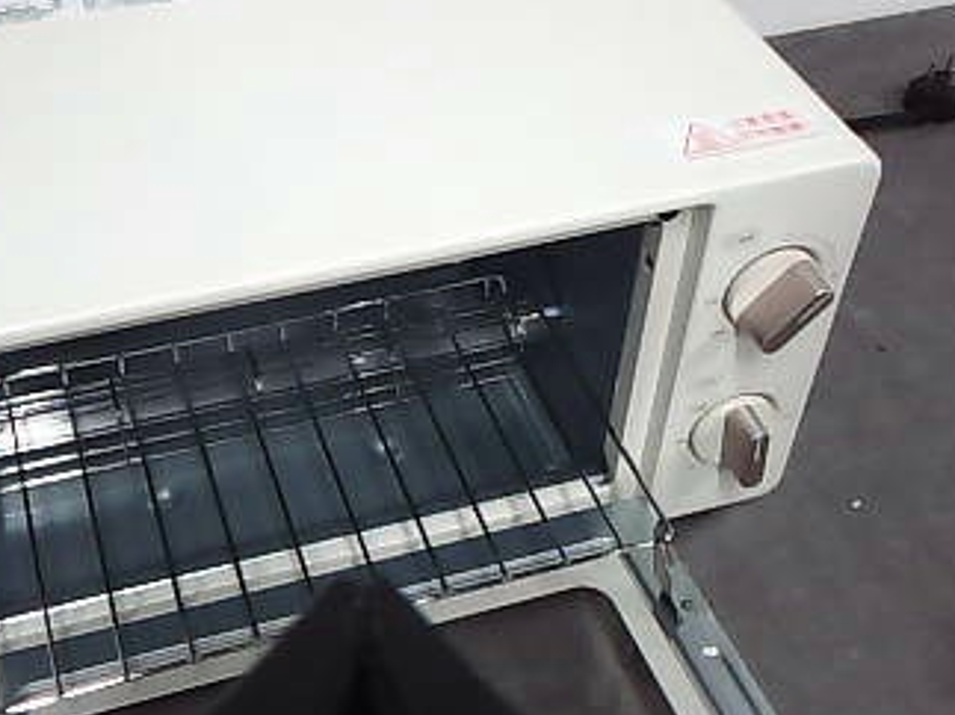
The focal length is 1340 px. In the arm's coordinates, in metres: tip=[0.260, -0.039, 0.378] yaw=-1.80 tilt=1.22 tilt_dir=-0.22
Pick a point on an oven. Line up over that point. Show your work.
Oven: pixel (214, 291)
Where the gripper would land: below the image
Offset right in the image ~ -0.047 m
Offset up in the image ~ 0.246 m
Image right, in the arm's axes = (cos(yaw), sin(yaw)) = (cos(-1.80), sin(-1.80)) = (-0.227, -0.974)
Image up, in the arm's axes = (-sin(yaw), cos(yaw)) = (0.974, -0.227)
Move = offset right * image right + offset up * image up = -0.047 * (-0.227, -0.974) + 0.246 * (0.974, -0.227) = (0.250, -0.010) m
Target = tip + move = (0.260, -0.039) + (0.250, -0.010) = (0.510, -0.049) m
Length of the move = sqrt(0.250**2 + (-0.010)**2) = 0.250 m
Lined up to begin with (within 0.02 m)? 0.250 >= 0.02, so no
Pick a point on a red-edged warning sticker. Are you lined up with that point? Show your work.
Red-edged warning sticker: pixel (767, 128)
Where the gripper would land: below the image
Offset right in the image ~ 0.136 m
Offset up in the image ~ 0.327 m
Image right, in the arm's axes = (cos(yaw), sin(yaw)) = (cos(-1.80), sin(-1.80)) = (-0.227, -0.974)
Image up, in the arm's axes = (-sin(yaw), cos(yaw)) = (0.974, -0.227)
Move = offset right * image right + offset up * image up = 0.136 * (-0.227, -0.974) + 0.327 * (0.974, -0.227) = (0.288, -0.207) m
Target = tip + move = (0.260, -0.039) + (0.288, -0.207) = (0.548, -0.246) m
Length of the move = sqrt(0.288**2 + (-0.207)**2) = 0.355 m
Lined up (within 0.02 m)? 0.355 >= 0.02, so no
